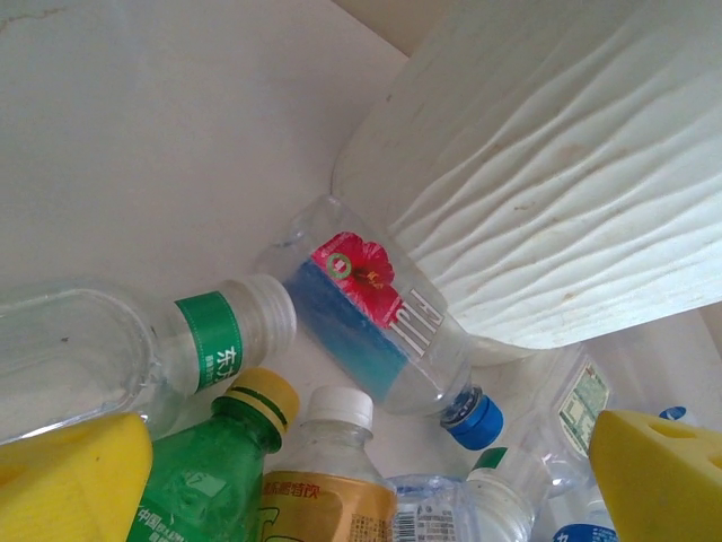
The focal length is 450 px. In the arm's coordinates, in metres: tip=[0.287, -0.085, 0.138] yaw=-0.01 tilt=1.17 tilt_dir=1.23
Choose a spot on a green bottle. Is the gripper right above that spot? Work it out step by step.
Green bottle: at (209, 480)
Where the gripper would land: (229, 485)
Gap right in the picture ≈ -0.007 m
Gap up in the picture ≈ 0.001 m
Picture right, in the arm's axes = (cos(yaw), sin(yaw)) = (cos(-0.01), sin(-0.01)) = (1.000, -0.010)
Picture up, in the arm's axes = (-sin(yaw), cos(yaw)) = (0.010, 1.000)
Move = gap right · picture right + gap up · picture up = -0.007 · (1.000, -0.010) + 0.001 · (0.010, 1.000) = (-0.007, 0.001) m
Target = tip + move = (0.287, -0.085) + (-0.007, 0.001) = (0.280, -0.084) m
Length of the move = √((-0.007)² + 0.001²) = 0.007 m
Lined up (within 0.02 m)? 0.007 < 0.02, so yes
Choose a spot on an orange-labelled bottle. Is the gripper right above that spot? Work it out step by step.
Orange-labelled bottle: at (322, 501)
Where the gripper would land: (229, 485)
Gap right in the picture ≈ 0.035 m
Gap up in the picture ≈ -0.003 m
Picture right, in the arm's axes = (cos(yaw), sin(yaw)) = (cos(-0.01), sin(-0.01)) = (1.000, -0.010)
Picture up, in the arm's axes = (-sin(yaw), cos(yaw)) = (0.010, 1.000)
Move = gap right · picture right + gap up · picture up = 0.035 · (1.000, -0.010) + (-0.003) · (0.010, 1.000) = (0.035, -0.003) m
Target = tip + move = (0.287, -0.085) + (0.035, -0.003) = (0.322, -0.088) m
Length of the move = √(0.035² + (-0.003)²) = 0.035 m
Lined up (within 0.02 m)? 0.035 ≥ 0.02, so no
